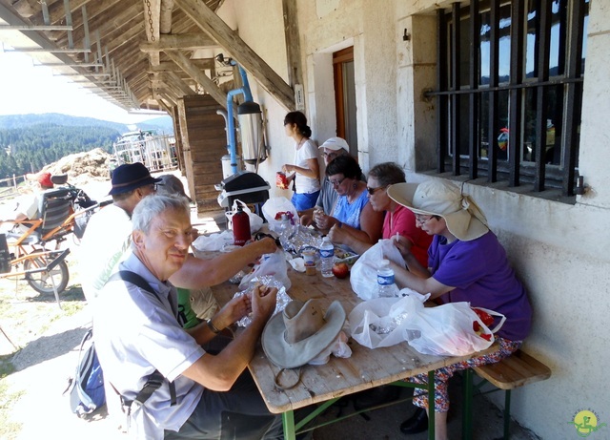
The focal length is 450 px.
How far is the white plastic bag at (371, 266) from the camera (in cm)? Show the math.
Endpoints: (396, 247), (353, 291)
True size ≈ 29.4 cm
Apparent size = √((396 - 353)² + (291 - 247)²) = 62 px
Distance = focal length · true size / apparent size = 450 · 29.4 / 62 = 213.4 cm
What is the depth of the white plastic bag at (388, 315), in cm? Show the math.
Endpoints: (348, 322), (427, 299)
True size ≈ 32.7 cm
Apparent size = √((427 - 348)² + (322 - 299)²) = 82 px
Distance = focal length · true size / apparent size = 450 · 32.7 / 82 = 179.5 cm
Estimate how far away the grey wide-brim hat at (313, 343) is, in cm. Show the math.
Endpoints: (261, 336), (347, 337)
True size ≈ 31.8 cm
Apparent size = √((347 - 261)² + (337 - 336)²) = 86 px
Distance = focal length · true size / apparent size = 450 · 31.8 / 86 = 166.4 cm
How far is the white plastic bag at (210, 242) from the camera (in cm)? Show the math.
Endpoints: (193, 247), (233, 238)
True size ≈ 29.0 cm
Apparent size = √((233 - 193)² + (247 - 238)²) = 41 px
Distance = focal length · true size / apparent size = 450 · 29.0 / 41 = 318.3 cm
